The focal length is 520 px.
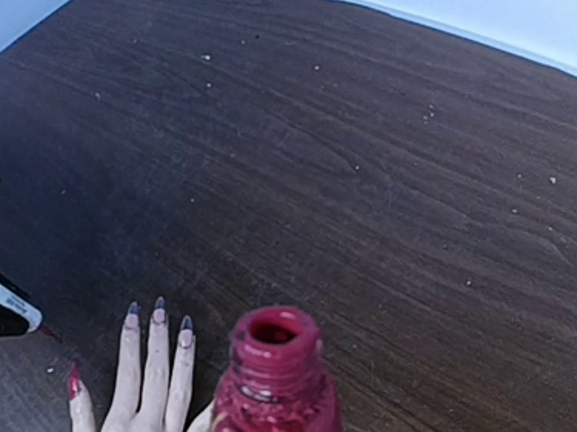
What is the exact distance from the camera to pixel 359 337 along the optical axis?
375mm

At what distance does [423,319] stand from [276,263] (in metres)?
0.126

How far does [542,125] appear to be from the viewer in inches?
18.49

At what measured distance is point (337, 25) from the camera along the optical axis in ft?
1.999

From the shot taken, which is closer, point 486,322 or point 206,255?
point 486,322

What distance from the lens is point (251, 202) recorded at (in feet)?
1.521

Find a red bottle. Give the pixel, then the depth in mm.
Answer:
(273, 408), 69 mm

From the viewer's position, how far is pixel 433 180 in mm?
450

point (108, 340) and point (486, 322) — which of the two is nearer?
point (486, 322)

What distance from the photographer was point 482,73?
0.525 m

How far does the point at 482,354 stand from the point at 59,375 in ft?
1.074

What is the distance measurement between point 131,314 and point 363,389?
174mm

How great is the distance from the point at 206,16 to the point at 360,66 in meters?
0.246

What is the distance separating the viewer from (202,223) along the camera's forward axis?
1.498ft

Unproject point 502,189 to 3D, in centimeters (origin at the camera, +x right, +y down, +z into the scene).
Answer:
(18.8, -2.1, 43.2)

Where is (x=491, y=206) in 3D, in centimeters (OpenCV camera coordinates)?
(17.3, -0.6, 42.4)

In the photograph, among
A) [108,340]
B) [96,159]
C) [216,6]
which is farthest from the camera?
[216,6]

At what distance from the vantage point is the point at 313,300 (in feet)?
1.309
